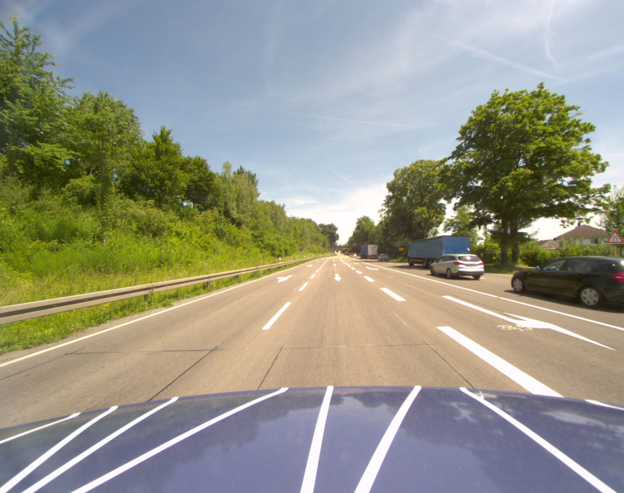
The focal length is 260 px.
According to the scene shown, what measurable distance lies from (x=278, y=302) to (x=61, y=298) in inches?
282

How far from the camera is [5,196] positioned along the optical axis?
50.7ft

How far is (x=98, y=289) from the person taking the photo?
9.89 metres

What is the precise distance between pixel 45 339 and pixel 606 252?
40.7 m

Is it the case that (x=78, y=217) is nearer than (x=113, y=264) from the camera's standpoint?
No

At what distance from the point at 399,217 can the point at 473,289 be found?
36692mm

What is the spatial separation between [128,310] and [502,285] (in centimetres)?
1481

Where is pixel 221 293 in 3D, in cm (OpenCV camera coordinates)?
(-408, 218, 1211)

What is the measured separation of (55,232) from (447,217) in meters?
45.3

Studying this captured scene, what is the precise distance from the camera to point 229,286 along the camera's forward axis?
14.5m

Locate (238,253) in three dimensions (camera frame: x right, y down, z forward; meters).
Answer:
(-7.73, 0.77, 28.36)

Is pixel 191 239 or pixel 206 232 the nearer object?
pixel 191 239

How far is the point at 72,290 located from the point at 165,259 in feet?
25.9

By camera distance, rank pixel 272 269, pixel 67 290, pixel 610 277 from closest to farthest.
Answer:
1. pixel 610 277
2. pixel 67 290
3. pixel 272 269

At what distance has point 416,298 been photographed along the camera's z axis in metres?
8.89

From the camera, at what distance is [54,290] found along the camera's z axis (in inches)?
363

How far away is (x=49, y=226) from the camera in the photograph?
15.6 m

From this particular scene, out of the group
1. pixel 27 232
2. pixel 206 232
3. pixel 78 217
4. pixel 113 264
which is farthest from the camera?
pixel 206 232

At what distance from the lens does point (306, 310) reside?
7.84m

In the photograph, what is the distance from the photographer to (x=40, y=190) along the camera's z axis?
17.6 m

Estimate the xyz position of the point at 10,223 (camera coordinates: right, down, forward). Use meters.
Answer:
(-14.19, -1.04, 13.46)

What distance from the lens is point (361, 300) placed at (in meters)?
9.00

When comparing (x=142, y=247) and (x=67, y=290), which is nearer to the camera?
(x=67, y=290)
